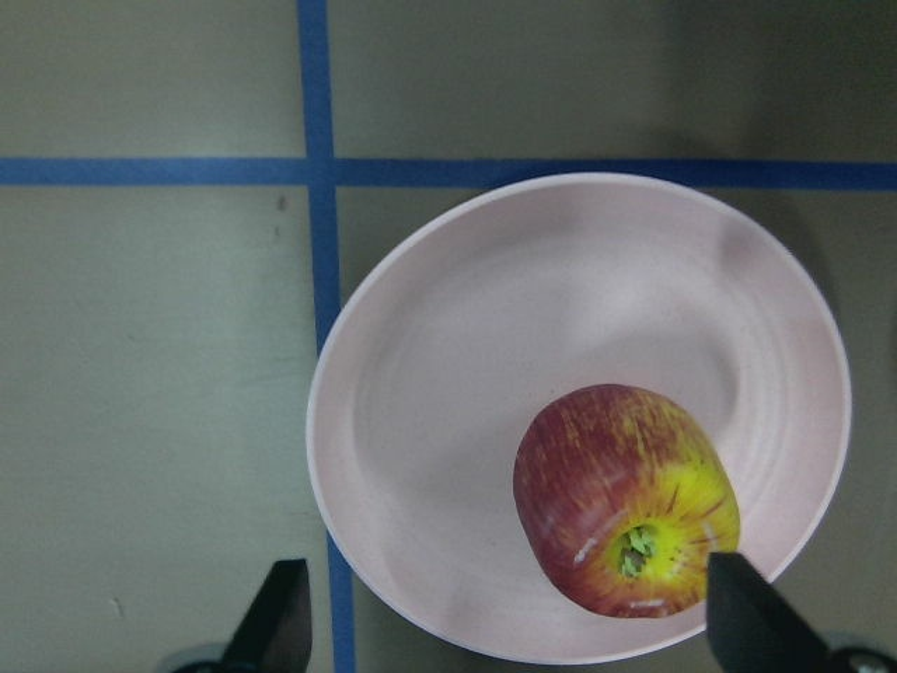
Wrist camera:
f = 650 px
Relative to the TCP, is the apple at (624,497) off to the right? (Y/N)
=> Y
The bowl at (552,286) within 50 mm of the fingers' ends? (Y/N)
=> N
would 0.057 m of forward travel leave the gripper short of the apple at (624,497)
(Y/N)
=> N
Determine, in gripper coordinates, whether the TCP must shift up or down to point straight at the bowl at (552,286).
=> up
